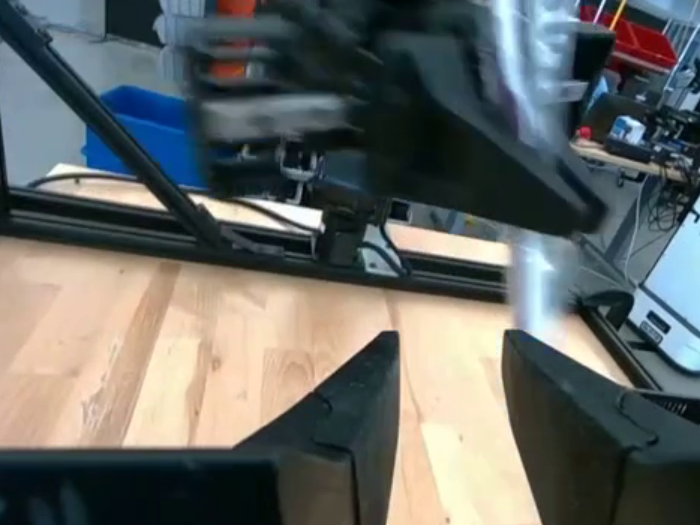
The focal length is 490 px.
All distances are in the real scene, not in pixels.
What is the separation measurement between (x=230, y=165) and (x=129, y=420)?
28.4cm

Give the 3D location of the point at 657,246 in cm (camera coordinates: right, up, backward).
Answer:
(177.4, 9.1, -260.9)

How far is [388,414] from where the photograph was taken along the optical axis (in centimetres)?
8.1

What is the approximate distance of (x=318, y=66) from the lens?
16.0 cm

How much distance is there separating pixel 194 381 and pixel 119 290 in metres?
0.139

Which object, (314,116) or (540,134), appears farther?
(314,116)

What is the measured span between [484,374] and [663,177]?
248.3 cm

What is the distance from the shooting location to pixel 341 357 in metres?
0.482

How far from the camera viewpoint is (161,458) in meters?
0.036

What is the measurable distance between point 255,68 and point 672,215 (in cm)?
302.6

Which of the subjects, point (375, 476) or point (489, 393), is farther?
point (489, 393)

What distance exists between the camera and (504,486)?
1.286ft

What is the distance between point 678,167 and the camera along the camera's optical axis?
236.5cm

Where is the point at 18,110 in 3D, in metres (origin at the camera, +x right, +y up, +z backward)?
(-1.720, 0.795, -2.713)

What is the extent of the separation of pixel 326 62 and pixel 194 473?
0.148 m

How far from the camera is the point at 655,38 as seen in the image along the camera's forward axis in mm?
4198

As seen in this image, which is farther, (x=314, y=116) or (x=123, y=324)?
(x=123, y=324)

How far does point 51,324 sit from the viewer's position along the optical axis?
43.5 cm

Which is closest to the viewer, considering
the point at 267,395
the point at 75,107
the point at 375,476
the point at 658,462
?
the point at 658,462

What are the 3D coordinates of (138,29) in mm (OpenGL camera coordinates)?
(-1664, 1851, -4026)

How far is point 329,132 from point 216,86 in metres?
0.039

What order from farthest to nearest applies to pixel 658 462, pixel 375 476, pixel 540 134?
1. pixel 540 134
2. pixel 375 476
3. pixel 658 462

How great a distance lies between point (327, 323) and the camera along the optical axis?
20.56 inches
